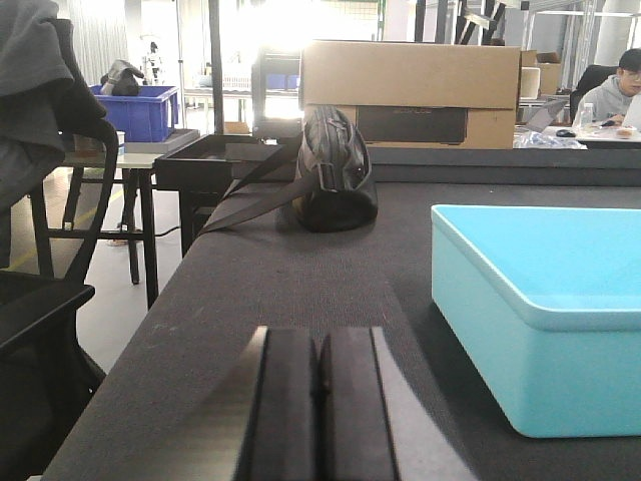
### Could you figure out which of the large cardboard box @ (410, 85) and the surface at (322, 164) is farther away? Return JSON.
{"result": "large cardboard box @ (410, 85)"}

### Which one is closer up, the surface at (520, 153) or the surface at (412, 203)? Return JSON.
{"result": "surface at (412, 203)"}

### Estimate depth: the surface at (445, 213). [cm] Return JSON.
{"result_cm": 50.6}

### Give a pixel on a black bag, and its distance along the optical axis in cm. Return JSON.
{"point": [332, 174], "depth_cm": 69.9}

